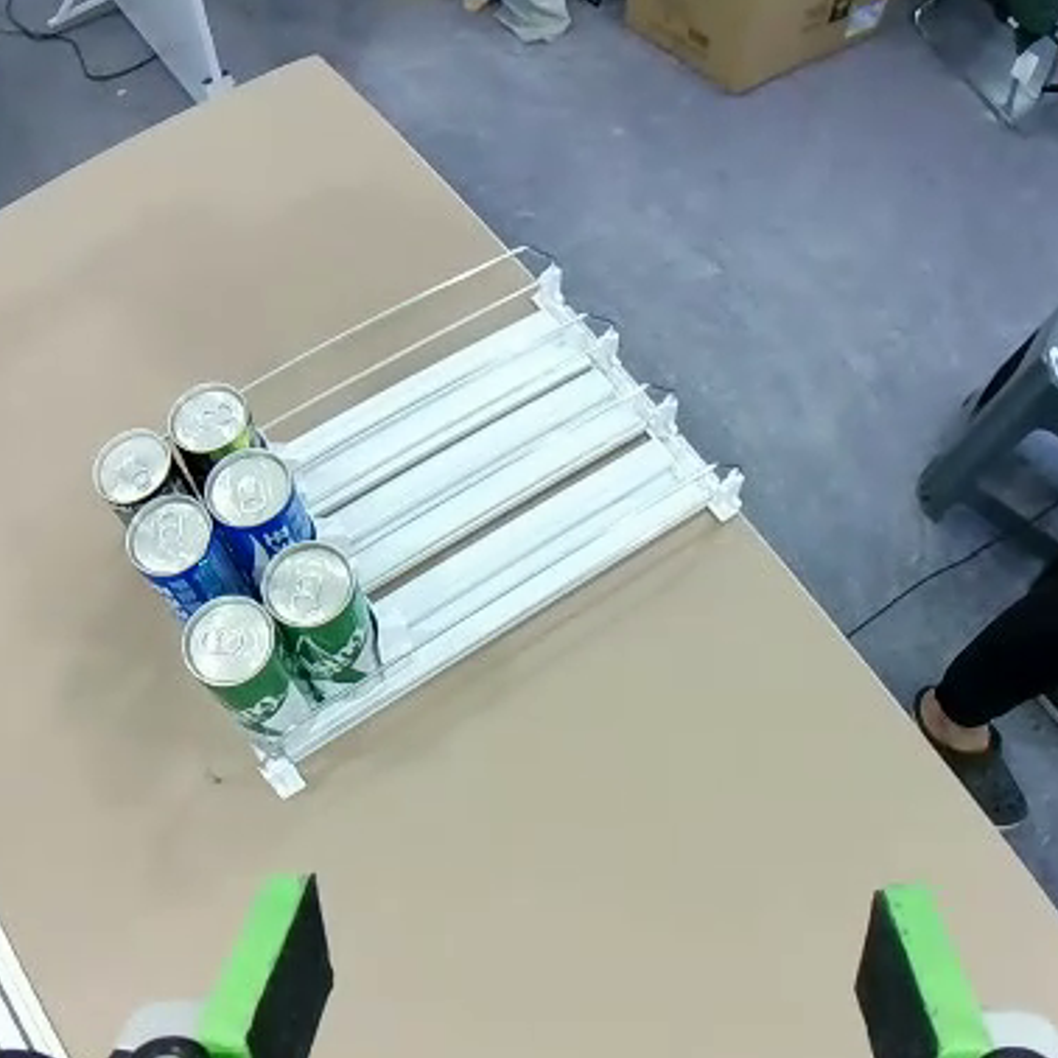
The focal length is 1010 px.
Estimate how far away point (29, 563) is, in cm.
68.2
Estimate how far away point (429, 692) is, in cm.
66.3
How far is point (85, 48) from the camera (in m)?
2.108
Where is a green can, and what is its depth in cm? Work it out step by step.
Pixel: (314, 597)
Edge pixels: (283, 634), (363, 594)
Size in pixels = √((363 − 283)² + (634 − 594)²) = 89 px
Real size ≈ 4.9 cm
Depth = focal length × real size ÷ size in pixels = 1010 × 4.9 ÷ 89 = 55.6 cm
